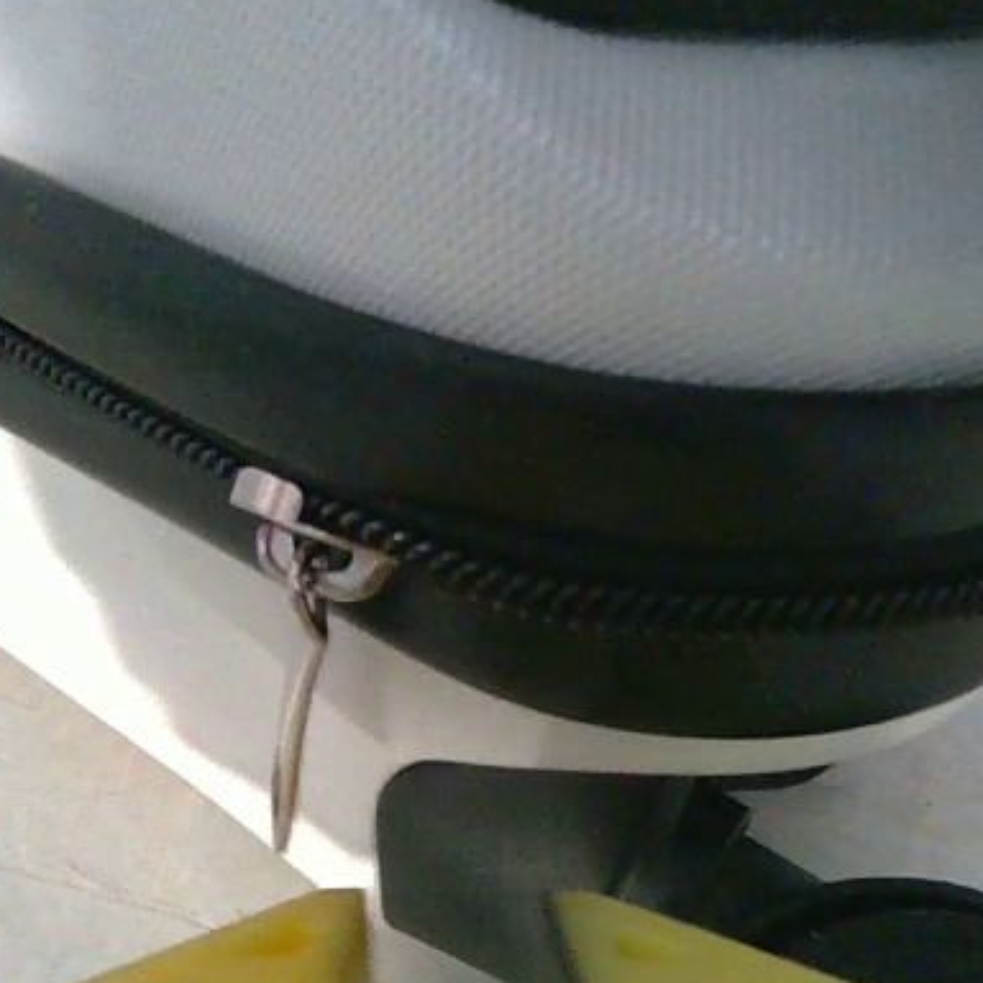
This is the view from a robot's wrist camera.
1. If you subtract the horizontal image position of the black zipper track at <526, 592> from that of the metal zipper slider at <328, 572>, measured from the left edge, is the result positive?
no
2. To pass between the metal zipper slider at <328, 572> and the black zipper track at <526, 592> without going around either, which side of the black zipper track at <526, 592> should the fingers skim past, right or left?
left
